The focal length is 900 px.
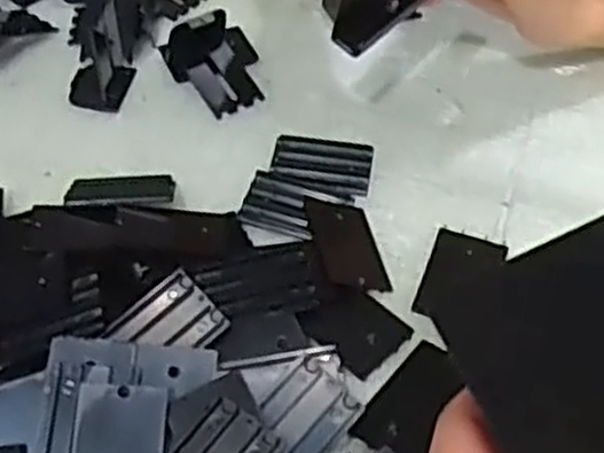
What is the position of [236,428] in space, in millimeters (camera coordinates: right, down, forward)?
(-26, 80, 367)

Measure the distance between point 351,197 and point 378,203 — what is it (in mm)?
15

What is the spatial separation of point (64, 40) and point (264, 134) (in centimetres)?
15.6

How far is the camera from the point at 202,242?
43.9 centimetres

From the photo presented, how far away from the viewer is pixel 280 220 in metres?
0.464

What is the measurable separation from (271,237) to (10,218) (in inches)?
5.26

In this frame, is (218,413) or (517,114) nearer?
(218,413)

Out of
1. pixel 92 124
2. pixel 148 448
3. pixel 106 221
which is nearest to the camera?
pixel 148 448

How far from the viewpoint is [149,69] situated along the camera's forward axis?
1.791ft

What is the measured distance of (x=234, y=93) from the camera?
530 millimetres

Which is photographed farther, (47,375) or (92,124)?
(92,124)

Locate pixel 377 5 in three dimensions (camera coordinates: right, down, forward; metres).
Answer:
(0.039, -0.115, 0.460)

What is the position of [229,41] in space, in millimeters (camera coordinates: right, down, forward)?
(-45, -115, 551)

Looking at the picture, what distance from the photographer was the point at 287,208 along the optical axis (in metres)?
0.473

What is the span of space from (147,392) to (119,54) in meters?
0.236

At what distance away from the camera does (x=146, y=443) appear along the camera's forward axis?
0.365 m

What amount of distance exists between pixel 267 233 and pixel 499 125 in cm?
15.9

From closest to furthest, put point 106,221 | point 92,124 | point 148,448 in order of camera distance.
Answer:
point 148,448 < point 106,221 < point 92,124

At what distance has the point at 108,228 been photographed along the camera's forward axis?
1.453ft

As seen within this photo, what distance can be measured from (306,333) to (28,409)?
0.126 meters

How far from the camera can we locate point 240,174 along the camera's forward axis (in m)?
0.489

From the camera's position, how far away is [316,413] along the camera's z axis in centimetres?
38.9
